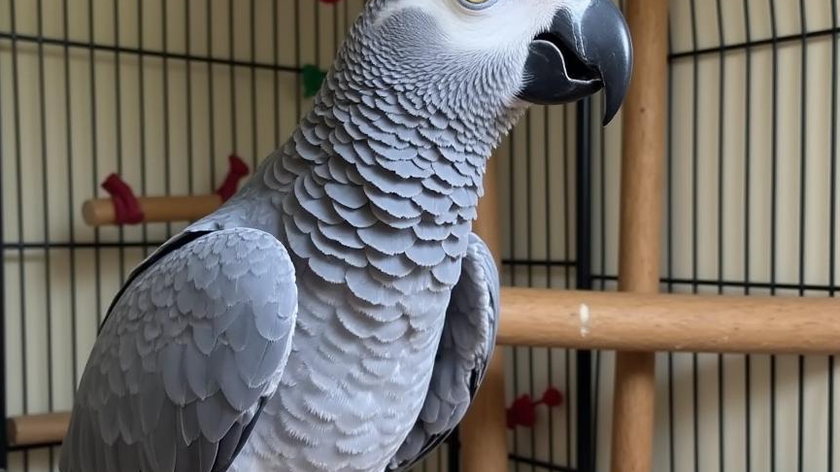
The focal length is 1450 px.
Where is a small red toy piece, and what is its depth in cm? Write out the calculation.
Pixel: (529, 408)
Edge pixels: (505, 421), (561, 392)
Apparent size = √((561 − 505)² + (421 − 392)²) = 63 px
Physical size ≈ 3.4 cm
Depth = focal length × physical size / apparent size = 1450 × 3.4 / 63 = 78.3 cm
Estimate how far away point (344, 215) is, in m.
0.43
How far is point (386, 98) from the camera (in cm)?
42.8
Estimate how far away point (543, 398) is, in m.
0.77
